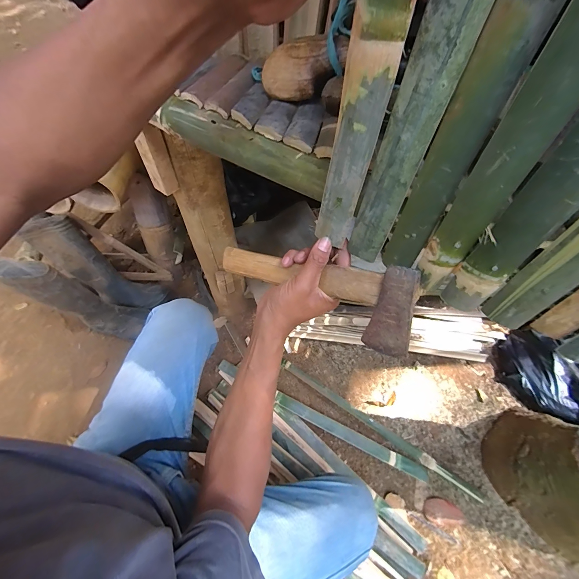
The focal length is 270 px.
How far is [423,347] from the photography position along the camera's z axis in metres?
0.917

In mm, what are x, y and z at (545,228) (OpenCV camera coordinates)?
(183, -43, 195)

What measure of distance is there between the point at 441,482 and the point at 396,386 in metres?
0.260

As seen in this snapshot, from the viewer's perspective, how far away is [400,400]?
2.743 feet

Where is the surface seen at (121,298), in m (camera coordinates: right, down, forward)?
(-0.546, 0.029, 0.884)

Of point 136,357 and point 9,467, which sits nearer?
point 9,467

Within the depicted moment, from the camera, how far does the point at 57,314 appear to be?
100.7cm

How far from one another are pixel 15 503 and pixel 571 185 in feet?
1.383

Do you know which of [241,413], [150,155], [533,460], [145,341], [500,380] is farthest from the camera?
[500,380]

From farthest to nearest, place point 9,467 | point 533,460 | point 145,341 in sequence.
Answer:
1. point 533,460
2. point 145,341
3. point 9,467

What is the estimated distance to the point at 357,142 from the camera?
0.733 ft

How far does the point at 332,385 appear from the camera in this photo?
86.7cm

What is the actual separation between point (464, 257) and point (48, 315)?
1.289m

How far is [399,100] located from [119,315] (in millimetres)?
919

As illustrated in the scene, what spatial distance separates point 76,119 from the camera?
189 mm

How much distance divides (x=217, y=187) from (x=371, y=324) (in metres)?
0.448

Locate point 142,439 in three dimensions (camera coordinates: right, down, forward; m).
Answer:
(-0.264, 0.269, 0.489)

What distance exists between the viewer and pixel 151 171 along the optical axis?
1.625ft

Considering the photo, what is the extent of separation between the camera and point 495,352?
0.931m

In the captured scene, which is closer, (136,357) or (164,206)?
(136,357)

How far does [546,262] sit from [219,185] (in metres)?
0.540

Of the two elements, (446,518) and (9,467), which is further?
(446,518)

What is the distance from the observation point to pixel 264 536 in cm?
44.2
